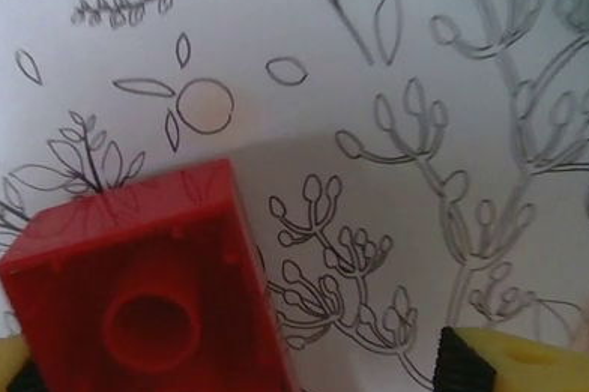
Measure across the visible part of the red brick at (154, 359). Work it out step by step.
Real size ~ 3.2 cm
Endpoints: (50, 390), (273, 325)
Size in pixels = sqrt((273 - 50)**2 + (390 - 325)**2) = 232 px
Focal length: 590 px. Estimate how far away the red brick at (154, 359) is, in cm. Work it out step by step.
Distance = focal length * real size / size in pixels = 590 * 3.2 / 232 = 8.1 cm
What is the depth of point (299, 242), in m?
0.100
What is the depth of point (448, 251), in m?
0.101
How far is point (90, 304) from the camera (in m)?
0.081
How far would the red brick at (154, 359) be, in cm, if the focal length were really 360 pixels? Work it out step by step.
Distance = focal length * real size / size in pixels = 360 * 3.2 / 232 = 5.0 cm
